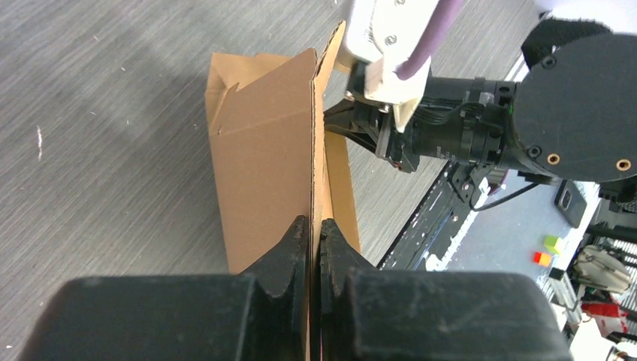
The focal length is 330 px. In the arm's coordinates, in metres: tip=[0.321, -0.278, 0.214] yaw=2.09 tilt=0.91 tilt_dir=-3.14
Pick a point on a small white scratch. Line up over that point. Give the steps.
Small white scratch: pixel (38, 125)
Where the gripper would land: (206, 181)
Error right in the picture ≈ -0.122 m
Error up in the picture ≈ 0.049 m
Picture right, in the arm's axes = (cos(yaw), sin(yaw)) = (cos(2.09), sin(2.09)) = (-0.496, 0.868)
Picture up, in the arm's axes = (-sin(yaw), cos(yaw)) = (-0.868, -0.496)
Move = error right * picture right + error up * picture up = -0.122 * (-0.496, 0.868) + 0.049 * (-0.868, -0.496) = (0.018, -0.130) m
Target = tip + move = (0.321, -0.278) + (0.018, -0.130) = (0.339, -0.408) m
Length of the move = sqrt(0.018^2 + (-0.130)^2) = 0.131 m
Already lined up (within 0.02 m)? 0.131 >= 0.02, so no
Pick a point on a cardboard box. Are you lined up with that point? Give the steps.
Cardboard box: pixel (279, 161)
Where the gripper would land: (206, 181)
Error right in the picture ≈ -0.007 m (measured parallel to the ground, though from here the point appears right of the landing spot)
Error up in the picture ≈ 0.027 m
Picture right, in the arm's axes = (cos(yaw), sin(yaw)) = (cos(2.09), sin(2.09)) = (-0.496, 0.868)
Picture up, in the arm's axes = (-sin(yaw), cos(yaw)) = (-0.868, -0.496)
Move = error right * picture right + error up * picture up = -0.007 * (-0.496, 0.868) + 0.027 * (-0.868, -0.496) = (-0.020, -0.019) m
Target = tip + move = (0.321, -0.278) + (-0.020, -0.019) = (0.301, -0.297) m
Length of the move = sqrt((-0.020)^2 + (-0.019)^2) = 0.028 m
Lined up (within 0.02 m)? 0.028 >= 0.02, so no
